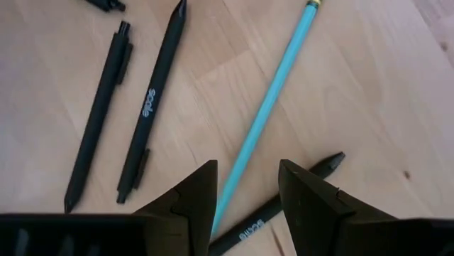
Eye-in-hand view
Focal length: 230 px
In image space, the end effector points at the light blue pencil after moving up.
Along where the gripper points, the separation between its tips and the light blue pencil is 5.3 centimetres.
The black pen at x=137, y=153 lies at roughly 15.6 centimetres from the camera.
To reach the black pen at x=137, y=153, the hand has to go left.
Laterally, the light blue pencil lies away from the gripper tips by 3.1 centimetres to the right.
